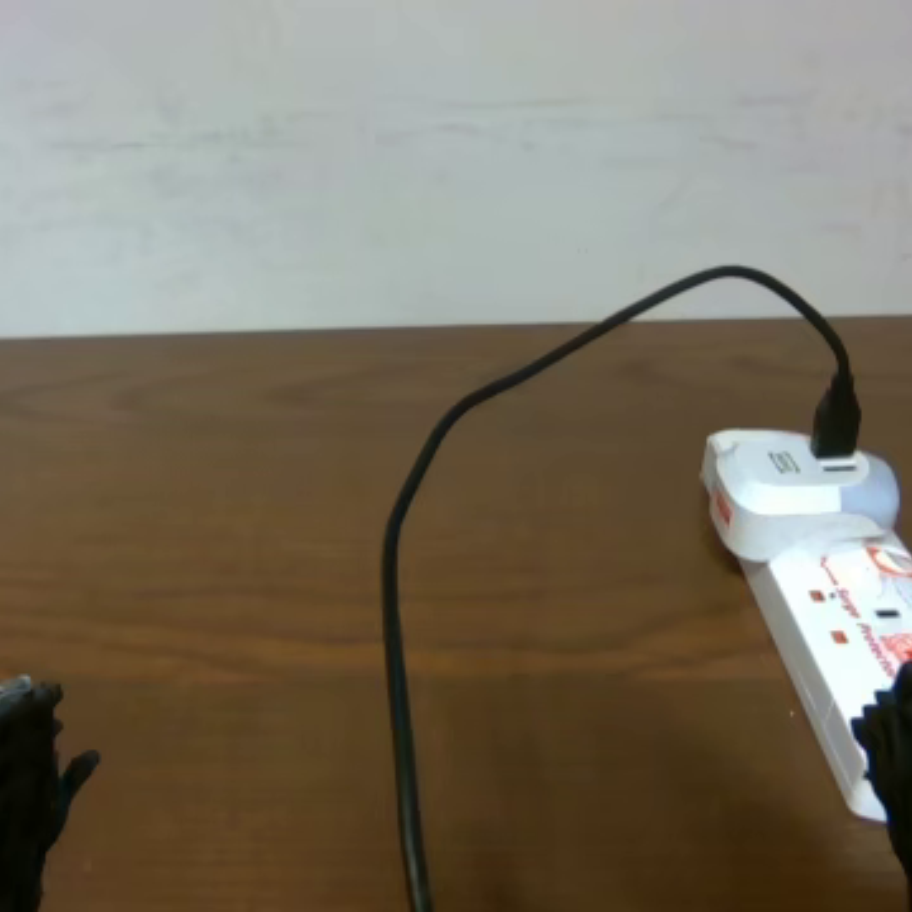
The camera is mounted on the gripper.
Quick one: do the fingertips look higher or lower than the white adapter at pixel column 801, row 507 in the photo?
Lower.
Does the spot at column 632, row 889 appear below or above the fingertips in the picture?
Below.
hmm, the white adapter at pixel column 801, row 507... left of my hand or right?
Right.
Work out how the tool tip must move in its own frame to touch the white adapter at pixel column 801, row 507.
5.4 inches right / 3.3 inches down / 8.4 inches forward.
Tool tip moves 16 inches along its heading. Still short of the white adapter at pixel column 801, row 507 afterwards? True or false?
False.
